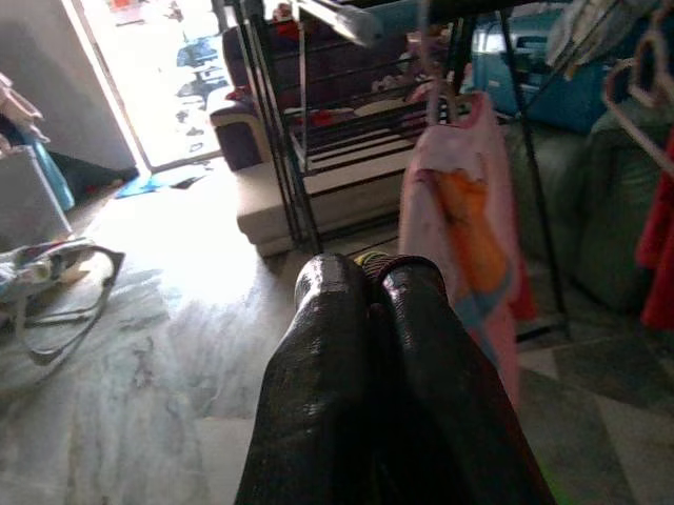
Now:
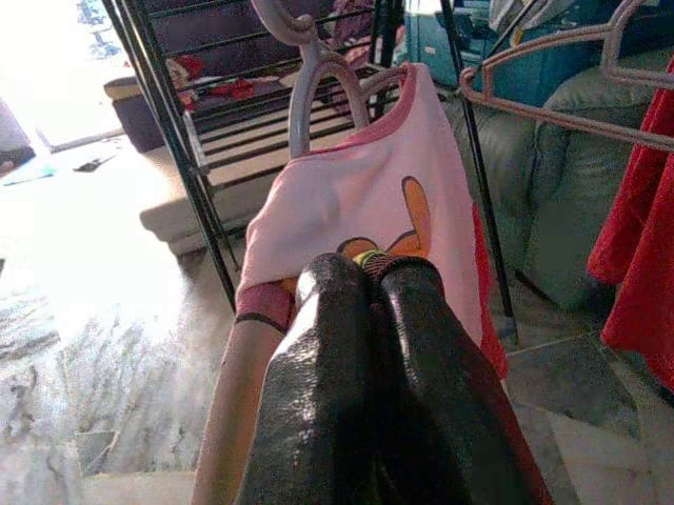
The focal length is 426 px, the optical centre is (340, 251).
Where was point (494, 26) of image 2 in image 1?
[550, 63]
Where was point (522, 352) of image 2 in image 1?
[574, 346]
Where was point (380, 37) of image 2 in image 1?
[452, 72]
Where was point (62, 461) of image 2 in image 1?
[177, 406]
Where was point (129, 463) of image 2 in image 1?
[230, 411]
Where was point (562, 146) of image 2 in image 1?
[610, 161]
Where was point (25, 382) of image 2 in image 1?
[144, 348]
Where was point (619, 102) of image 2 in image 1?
[656, 122]
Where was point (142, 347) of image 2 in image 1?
[236, 327]
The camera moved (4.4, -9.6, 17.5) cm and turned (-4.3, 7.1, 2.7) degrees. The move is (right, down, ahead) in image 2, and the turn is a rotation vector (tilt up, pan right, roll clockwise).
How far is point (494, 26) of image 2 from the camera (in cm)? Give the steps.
In image 1: (550, 63)
Lens distortion: small
Corrected for the turn = (550, 63) rotated by (4.3, -7.1, -2.7) degrees = (485, 26)
Shift in x = 485 - 494 = -9 px, too small to triangulate
Estimated depth ≈ 82.4 cm
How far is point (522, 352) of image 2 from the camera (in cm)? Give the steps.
In image 1: (574, 346)
Lens distortion: small
Corrected for the turn = (574, 346) rotated by (4.3, -7.1, -2.7) degrees = (510, 299)
Shift in y = 299 - 352 = -53 px
Pixels from centre = 299 - 251 = 48 px
Depth = (focal length × move down - pixels from centre × move ahead) / shift = (426 × (-9.6) - 48 × 17.5) / (-53) = (-4089.6 - 840) / (-53) = -4929.6 / (-53) = 93.0 cm
